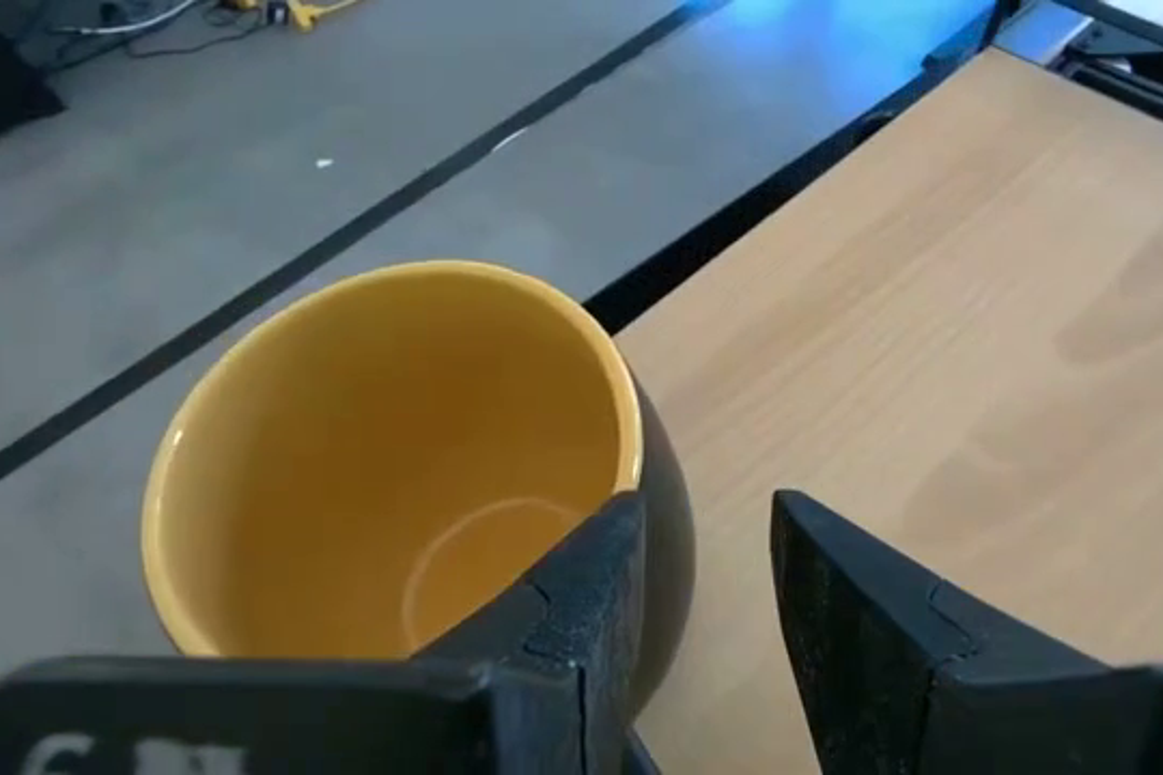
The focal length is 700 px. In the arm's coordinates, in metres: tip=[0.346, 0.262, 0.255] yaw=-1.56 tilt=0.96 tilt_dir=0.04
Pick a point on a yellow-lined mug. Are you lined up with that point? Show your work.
Yellow-lined mug: at (410, 431)
Spot straight below the gripper: (693, 679)
Error right in the image: about -0.068 m
Error up in the image: about 0.043 m
Image right, in the arm's axes = (cos(yaw), sin(yaw)) = (cos(-1.56), sin(-1.56)) = (0.011, -1.000)
Image up, in the arm's axes = (-sin(yaw), cos(yaw)) = (1.000, 0.011)
Move = error right * image right + error up * image up = -0.068 * (0.011, -1.000) + 0.043 * (1.000, 0.011) = (0.042, 0.068) m
Goal = tip + move = (0.346, 0.262) + (0.042, 0.068) = (0.388, 0.330) m
Distance to move = sqrt(0.042^2 + 0.068^2) = 0.080 m
Lined up (within 0.02 m)? 0.080 >= 0.02, so no
